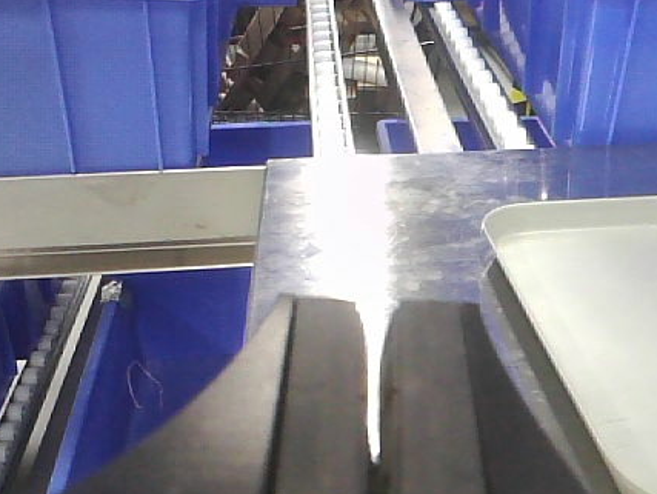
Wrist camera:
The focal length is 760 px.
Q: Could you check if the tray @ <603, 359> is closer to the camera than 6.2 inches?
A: No.
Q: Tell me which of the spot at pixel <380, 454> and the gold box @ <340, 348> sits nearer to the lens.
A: Not in frame.
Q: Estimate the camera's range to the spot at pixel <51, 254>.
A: 25.0 inches.
